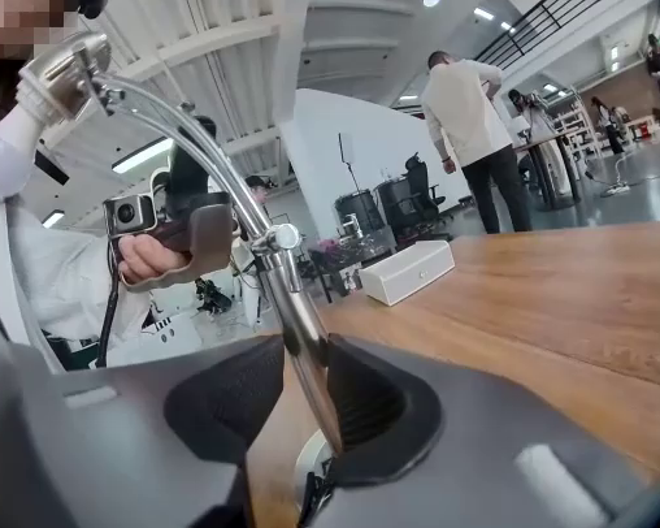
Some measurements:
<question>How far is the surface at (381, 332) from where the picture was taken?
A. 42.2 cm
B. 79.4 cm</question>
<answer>A</answer>
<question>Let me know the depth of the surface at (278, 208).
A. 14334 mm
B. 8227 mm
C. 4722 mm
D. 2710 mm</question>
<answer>C</answer>
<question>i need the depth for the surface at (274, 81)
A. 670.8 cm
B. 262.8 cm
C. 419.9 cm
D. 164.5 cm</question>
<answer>D</answer>
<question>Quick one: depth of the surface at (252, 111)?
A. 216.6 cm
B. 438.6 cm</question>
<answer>A</answer>
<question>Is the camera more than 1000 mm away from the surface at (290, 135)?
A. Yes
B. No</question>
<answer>A</answer>
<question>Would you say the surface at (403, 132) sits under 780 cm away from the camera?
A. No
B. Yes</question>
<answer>B</answer>
